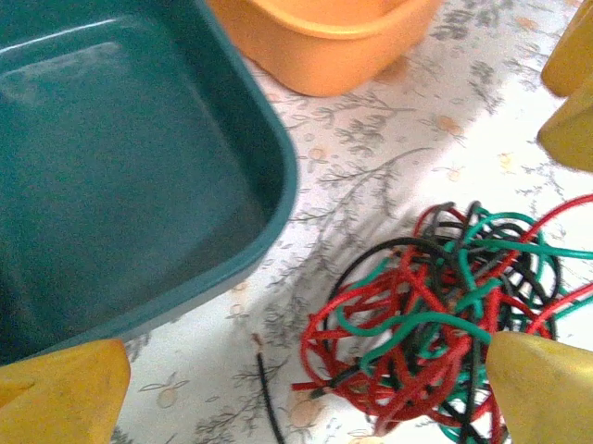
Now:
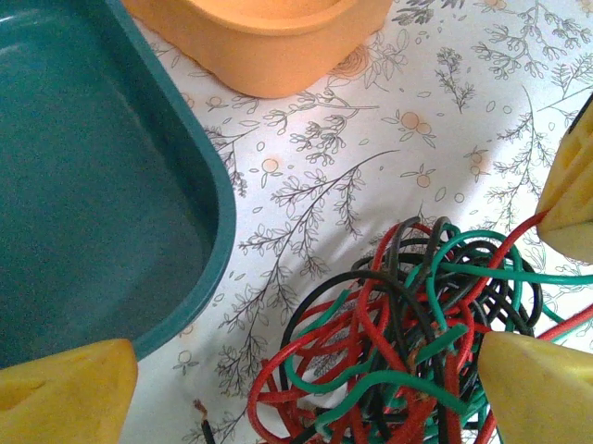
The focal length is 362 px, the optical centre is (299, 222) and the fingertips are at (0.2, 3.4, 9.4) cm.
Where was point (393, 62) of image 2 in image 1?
[430, 72]
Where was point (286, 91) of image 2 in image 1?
[334, 91]
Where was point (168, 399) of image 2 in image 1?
[220, 343]
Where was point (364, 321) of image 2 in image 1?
[408, 276]
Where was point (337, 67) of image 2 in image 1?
[380, 73]
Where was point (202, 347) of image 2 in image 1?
[252, 302]
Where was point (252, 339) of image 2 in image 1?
[296, 299]
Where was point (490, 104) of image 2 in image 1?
[519, 113]
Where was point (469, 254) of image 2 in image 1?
[499, 234]
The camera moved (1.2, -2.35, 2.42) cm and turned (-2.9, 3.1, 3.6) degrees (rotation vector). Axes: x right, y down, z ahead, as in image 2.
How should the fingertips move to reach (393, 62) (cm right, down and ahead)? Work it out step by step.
Same point in image 1: (430, 72)
Lens distortion: small
Corrected for the turn = (430, 72) rotated by (2.9, -3.1, -3.6) degrees = (401, 45)
Parallax in y = 45 - 62 = -17 px
Pixels from centre = 45 - 222 = -177 px
Depth = (focal length * move down - pixels from centre * move ahead) / parallax = (362 * (-2.35) - (-177) * 2.42) / (-17) = (-850.7 - (-428.34)) / (-17) = -422.36 / (-17) = 24.8 cm
Right of the camera = (x - centre x) * depth / focal length = (393 - 299) * 24.8 / 362 = 6.4 cm
Down from the camera = (y - centre y) * depth / focal length = (62 - 222) * 24.8 / 362 = -11.0 cm
Offset = (right, down, depth) - fingertips = (6.4, -11.0, 24.8) - (0.2, 3.4, 9.4) = (6.2, -14.4, 15.4) cm
Between the fingers? no
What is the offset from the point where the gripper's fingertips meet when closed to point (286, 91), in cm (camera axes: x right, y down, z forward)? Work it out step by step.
Same point in image 1: (334, 91)
Lens distortion: small
Corrected for the turn = (334, 91) rotated by (2.9, -3.1, -3.6) degrees = (306, 69)
Parallax in y = 69 - 91 = -22 px
Pixels from centre = 69 - 222 = -153 px
Depth = (focal length * move down - pixels from centre * move ahead) / parallax = (362 * (-2.35) - (-153) * 2.42) / (-22) = (-850.7 - (-370.26)) / (-22) = -480.44 / (-22) = 21.8 cm
Right of the camera = (x - centre x) * depth / focal length = (286 - 299) * 21.8 / 362 = -0.8 cm
Down from the camera = (y - centre y) * depth / focal length = (91 - 222) * 21.8 / 362 = -7.9 cm
Offset = (right, down, depth) - fingertips = (-0.8, -7.9, 21.8) - (0.2, 3.4, 9.4) = (-1.0, -11.3, 12.4) cm
Between the fingers? no
